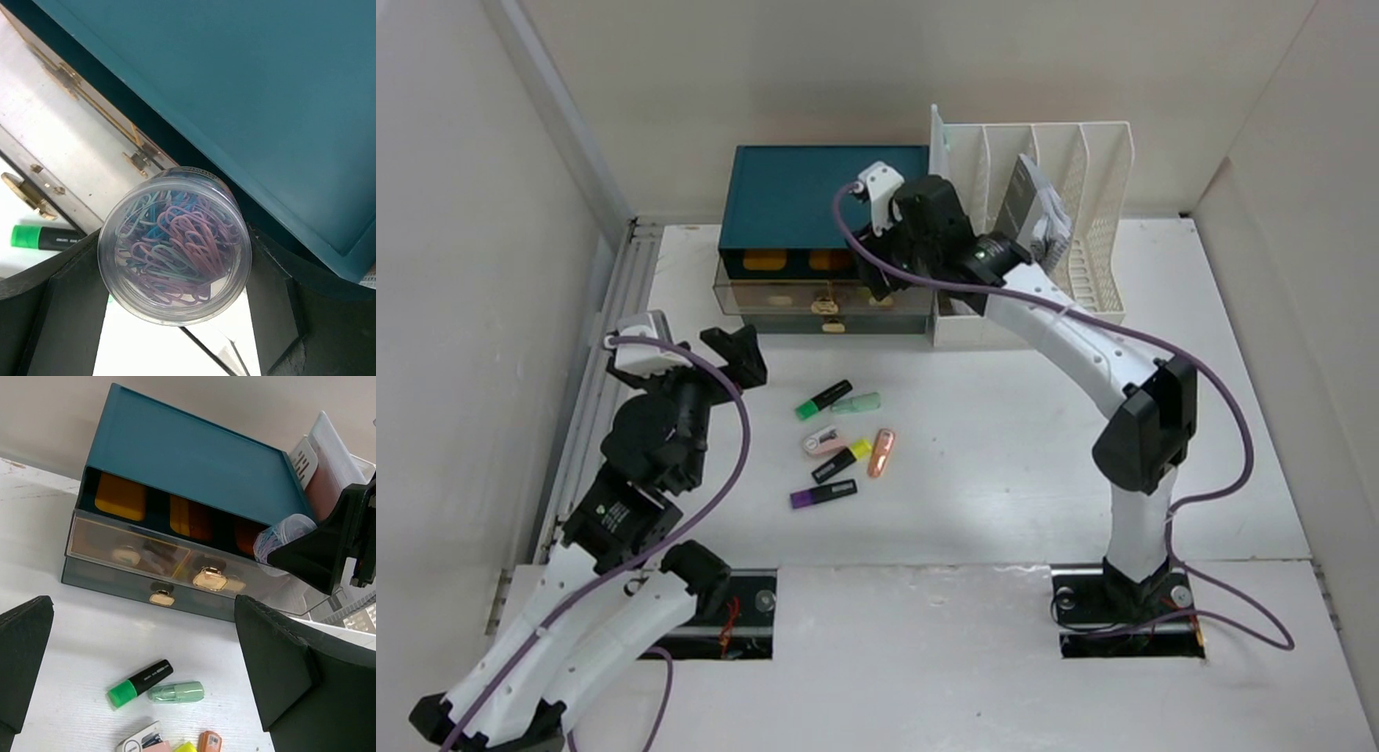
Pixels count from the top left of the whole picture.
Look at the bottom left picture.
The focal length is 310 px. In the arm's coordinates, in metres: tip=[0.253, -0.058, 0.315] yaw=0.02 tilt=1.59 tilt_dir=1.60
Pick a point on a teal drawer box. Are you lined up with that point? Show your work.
Teal drawer box: at (198, 454)
Where the gripper would land if it went straight down: (63, 737)
Error right in the image ≈ 0.099 m
Error up in the image ≈ 0.316 m
Image right, in the arm's axes = (cos(yaw), sin(yaw)) = (cos(0.02), sin(0.02)) = (1.000, 0.020)
Image up, in the arm's axes = (-sin(yaw), cos(yaw)) = (-0.020, 1.000)
Move = error right × image right + error up × image up = 0.099 × (1.000, 0.020) + 0.316 × (-0.020, 1.000) = (0.093, 0.318) m
Goal = tip + move = (0.253, -0.058) + (0.093, 0.318) = (0.346, 0.260) m
Distance to move = √(0.093² + 0.318²) = 0.331 m
Lined up (within 0.02 m)? 0.331 ≥ 0.02, so no
